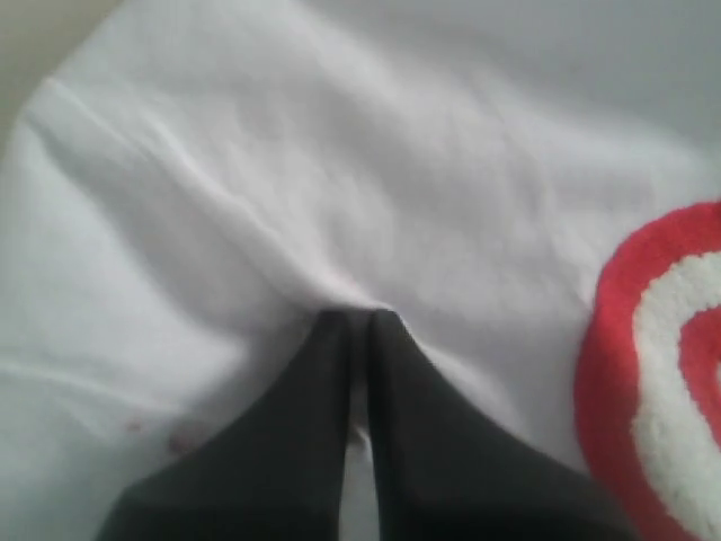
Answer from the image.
Work out how far the spot at pixel [165, 197] is from the camera's viewpoint. A rough figure will do. Tell me briefly.
122 millimeters from the camera.
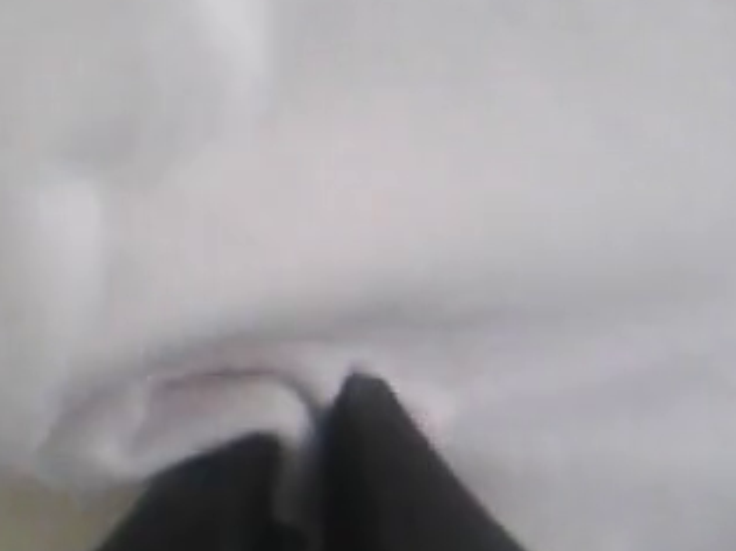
Work out how far the spot at pixel [599, 120] is from the camera's viewpoint. A rough figure will do. Tell me briefly.
135 millimeters from the camera.
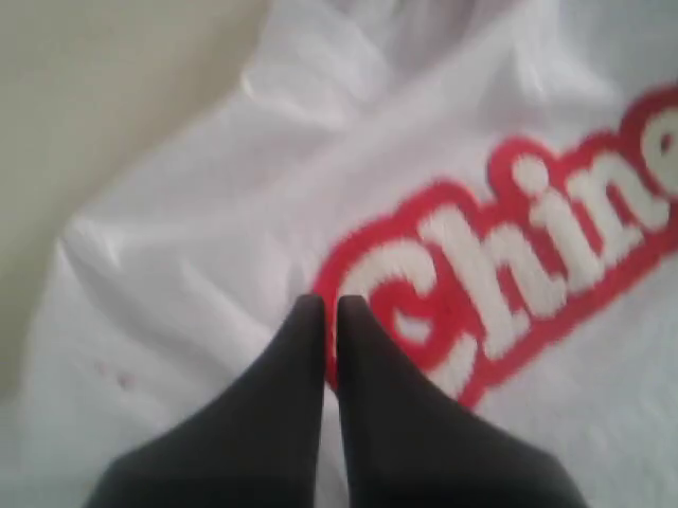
Work out how far the spot at pixel [310, 80] is from the camera's viewpoint. A rough figure will do. Tell me briefly.
244 millimeters from the camera.
